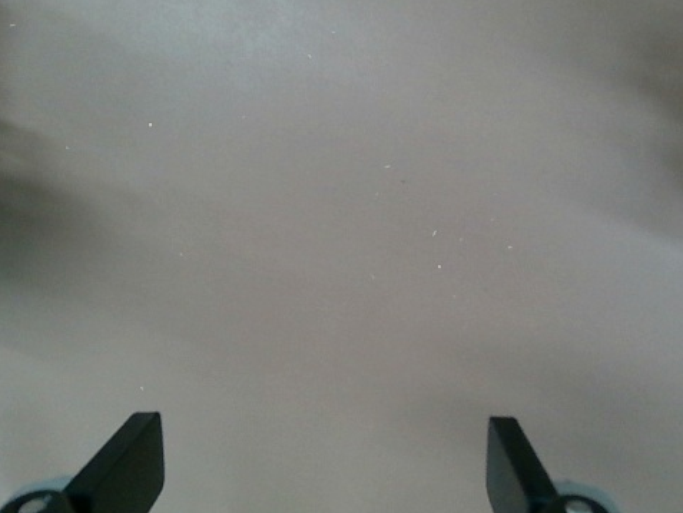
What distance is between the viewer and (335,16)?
0.561m

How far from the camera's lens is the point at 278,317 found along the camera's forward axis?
2.079 feet

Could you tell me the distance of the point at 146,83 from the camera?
0.602m

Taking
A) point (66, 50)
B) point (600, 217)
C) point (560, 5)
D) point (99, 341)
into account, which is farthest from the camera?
point (99, 341)

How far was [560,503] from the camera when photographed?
0.107m

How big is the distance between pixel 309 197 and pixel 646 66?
1.207 feet

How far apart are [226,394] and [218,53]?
384 mm

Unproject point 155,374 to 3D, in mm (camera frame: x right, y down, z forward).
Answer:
(-219, 139, 669)

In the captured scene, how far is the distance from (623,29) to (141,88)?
1.662 ft

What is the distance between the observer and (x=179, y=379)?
666 mm

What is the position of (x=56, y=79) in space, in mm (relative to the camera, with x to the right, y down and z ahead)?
(-316, -196, 616)

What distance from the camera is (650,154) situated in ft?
1.782

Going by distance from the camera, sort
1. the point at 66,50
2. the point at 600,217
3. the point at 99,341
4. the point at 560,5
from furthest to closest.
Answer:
1. the point at 99,341
2. the point at 66,50
3. the point at 600,217
4. the point at 560,5

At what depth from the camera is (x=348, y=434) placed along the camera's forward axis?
0.650m

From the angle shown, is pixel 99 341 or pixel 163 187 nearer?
pixel 163 187

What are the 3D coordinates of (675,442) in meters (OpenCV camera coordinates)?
(0.367, 0.204, 0.598)

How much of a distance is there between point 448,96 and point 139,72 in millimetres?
335

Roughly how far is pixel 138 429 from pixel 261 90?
1.621 feet

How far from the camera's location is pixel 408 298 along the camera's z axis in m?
0.608

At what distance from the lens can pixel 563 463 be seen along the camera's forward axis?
0.621 metres

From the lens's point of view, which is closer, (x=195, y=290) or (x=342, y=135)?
(x=342, y=135)

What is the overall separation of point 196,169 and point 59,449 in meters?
0.394
